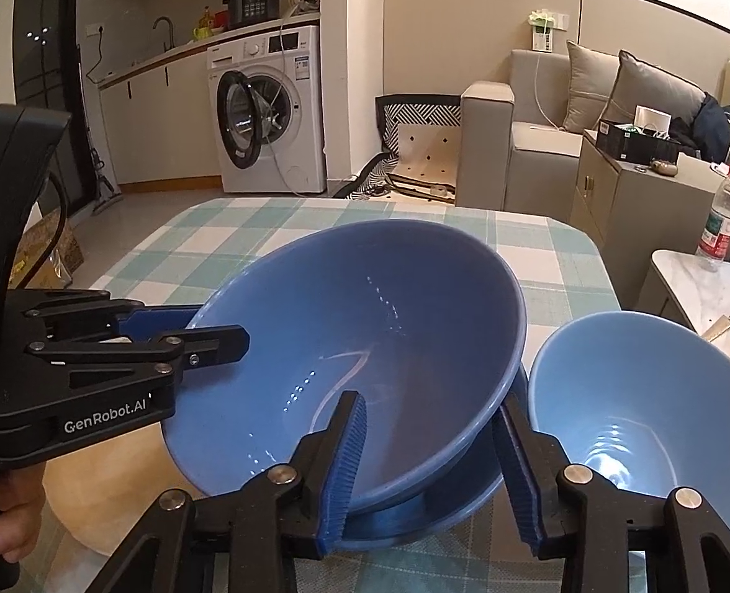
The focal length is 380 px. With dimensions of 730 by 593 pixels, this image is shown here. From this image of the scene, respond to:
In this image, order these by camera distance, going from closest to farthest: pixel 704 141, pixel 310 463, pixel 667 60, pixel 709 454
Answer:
pixel 310 463 < pixel 709 454 < pixel 704 141 < pixel 667 60

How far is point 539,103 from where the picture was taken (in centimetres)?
155.2

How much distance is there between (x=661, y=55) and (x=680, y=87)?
594mm

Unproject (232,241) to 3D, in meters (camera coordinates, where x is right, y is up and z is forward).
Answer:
(-0.191, 0.078, 0.517)

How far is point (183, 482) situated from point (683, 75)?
2.429m

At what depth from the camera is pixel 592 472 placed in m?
0.066

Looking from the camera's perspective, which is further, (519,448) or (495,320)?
(495,320)

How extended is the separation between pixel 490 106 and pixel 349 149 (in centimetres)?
73.1

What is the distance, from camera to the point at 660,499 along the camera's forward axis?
56 mm

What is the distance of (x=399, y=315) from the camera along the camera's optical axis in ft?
0.706

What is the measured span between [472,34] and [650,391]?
6.636ft

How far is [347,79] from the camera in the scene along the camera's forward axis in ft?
4.846

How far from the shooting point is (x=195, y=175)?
2102 mm

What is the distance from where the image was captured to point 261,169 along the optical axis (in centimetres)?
180.4

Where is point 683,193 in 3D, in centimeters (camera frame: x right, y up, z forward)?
(64.9, 22.8, 56.6)

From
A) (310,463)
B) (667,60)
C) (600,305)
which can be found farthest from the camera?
(667,60)

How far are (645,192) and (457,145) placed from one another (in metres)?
1.507

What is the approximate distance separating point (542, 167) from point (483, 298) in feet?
4.137

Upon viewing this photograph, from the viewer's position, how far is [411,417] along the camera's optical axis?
0.177 meters

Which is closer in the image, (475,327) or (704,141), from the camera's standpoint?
(475,327)

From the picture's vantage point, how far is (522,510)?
7.2cm

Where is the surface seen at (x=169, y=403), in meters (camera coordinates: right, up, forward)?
(-0.073, -0.037, 0.122)
